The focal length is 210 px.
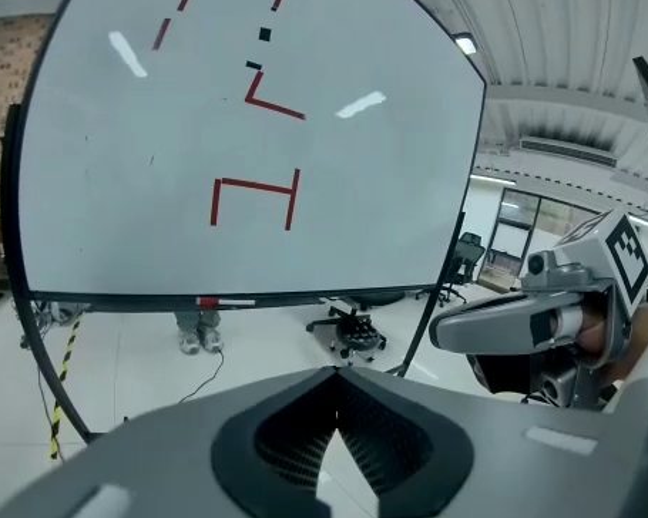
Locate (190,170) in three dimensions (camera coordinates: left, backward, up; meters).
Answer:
(0.221, -0.312, 0.147)

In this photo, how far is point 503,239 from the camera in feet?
12.517

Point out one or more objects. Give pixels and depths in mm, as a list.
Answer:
- marker (212, 302): 381 mm

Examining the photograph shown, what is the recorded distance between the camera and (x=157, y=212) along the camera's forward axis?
0.306 meters

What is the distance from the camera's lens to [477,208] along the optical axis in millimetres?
4212

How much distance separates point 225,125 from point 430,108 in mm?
550

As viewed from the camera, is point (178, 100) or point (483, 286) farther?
point (483, 286)

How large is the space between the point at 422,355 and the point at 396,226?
182.8 cm

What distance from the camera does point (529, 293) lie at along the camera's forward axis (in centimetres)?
13.3

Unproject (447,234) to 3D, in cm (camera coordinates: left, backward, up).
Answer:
(-47.1, -74.3, 9.8)

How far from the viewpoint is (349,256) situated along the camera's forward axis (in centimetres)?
53.7

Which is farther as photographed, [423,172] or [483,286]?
[483,286]

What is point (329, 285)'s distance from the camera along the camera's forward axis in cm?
53.4

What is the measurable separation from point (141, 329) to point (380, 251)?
1.889 metres

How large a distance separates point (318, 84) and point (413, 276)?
0.629m

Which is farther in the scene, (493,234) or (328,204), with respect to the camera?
(493,234)

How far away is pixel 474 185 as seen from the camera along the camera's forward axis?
4225 millimetres

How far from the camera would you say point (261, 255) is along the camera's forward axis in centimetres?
42.3
